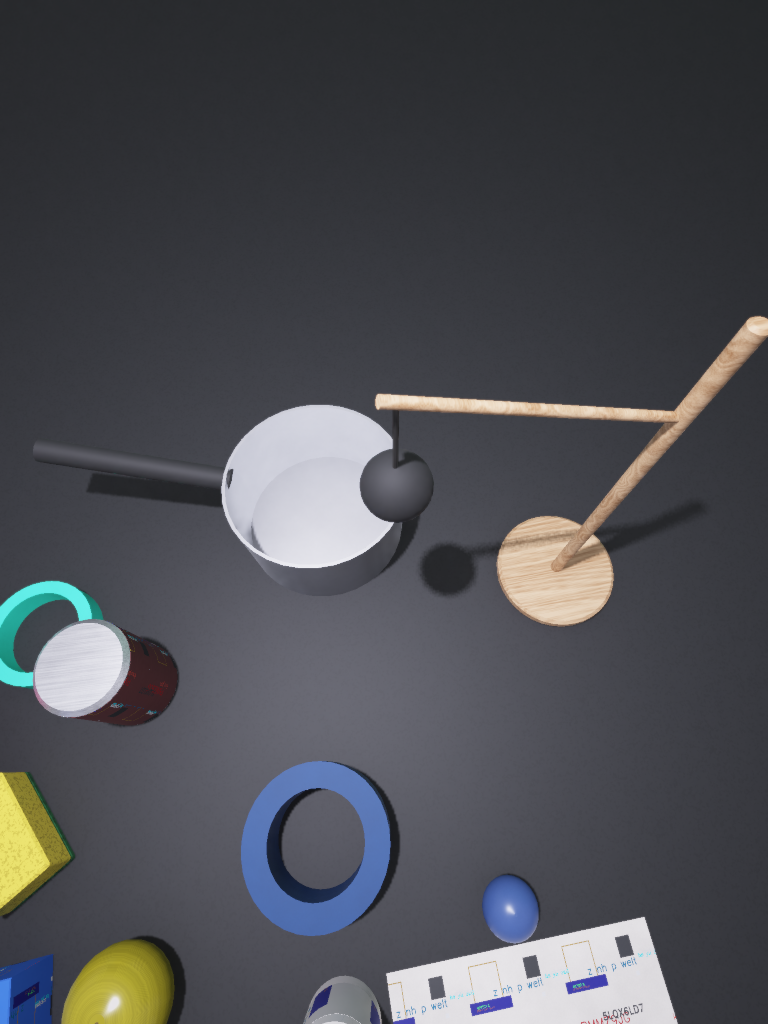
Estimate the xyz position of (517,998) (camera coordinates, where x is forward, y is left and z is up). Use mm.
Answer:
(410, -102, -371)

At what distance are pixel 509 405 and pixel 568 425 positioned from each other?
405 millimetres

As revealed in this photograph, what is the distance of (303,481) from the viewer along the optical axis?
59.7 cm

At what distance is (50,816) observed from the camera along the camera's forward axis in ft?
1.512

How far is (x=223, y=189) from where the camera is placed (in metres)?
0.816

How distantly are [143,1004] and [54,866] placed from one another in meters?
0.127

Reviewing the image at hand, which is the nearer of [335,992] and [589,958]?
[335,992]

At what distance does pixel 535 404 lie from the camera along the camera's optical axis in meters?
0.264

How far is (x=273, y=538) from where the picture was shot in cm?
56.8

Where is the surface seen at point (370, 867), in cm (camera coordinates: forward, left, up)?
(40.6, 1.0, -26.9)

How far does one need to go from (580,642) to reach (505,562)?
104mm

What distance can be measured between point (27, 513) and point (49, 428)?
0.365 ft

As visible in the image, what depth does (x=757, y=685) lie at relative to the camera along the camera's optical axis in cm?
50.3

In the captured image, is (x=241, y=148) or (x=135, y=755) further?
(x=241, y=148)

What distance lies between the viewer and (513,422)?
2.069ft

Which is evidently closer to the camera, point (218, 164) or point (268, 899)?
point (268, 899)

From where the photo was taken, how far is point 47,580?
1.825ft
